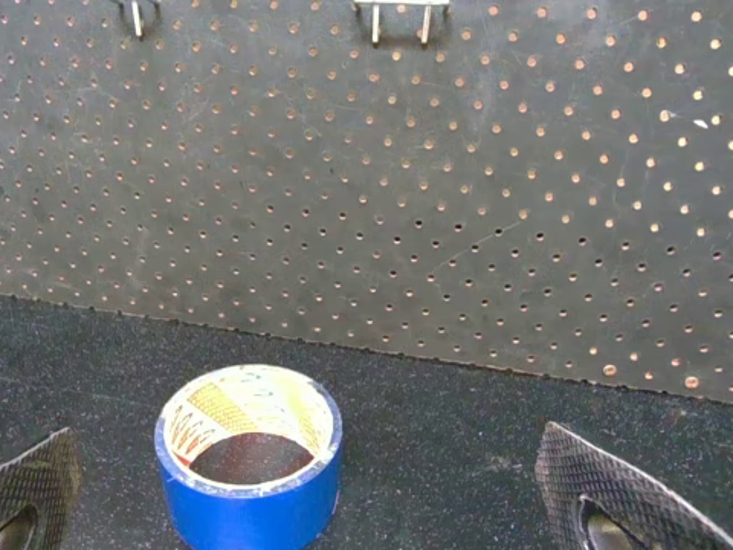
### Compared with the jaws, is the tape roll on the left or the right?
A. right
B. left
B.

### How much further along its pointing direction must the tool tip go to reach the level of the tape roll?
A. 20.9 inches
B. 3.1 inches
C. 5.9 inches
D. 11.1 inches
C.

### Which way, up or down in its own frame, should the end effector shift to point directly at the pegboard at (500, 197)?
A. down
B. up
A.

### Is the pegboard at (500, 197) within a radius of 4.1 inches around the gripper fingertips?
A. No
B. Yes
A.

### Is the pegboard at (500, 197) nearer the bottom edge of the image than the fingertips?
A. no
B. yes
A.

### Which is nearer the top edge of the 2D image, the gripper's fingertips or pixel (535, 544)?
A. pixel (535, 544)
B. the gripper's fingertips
B.

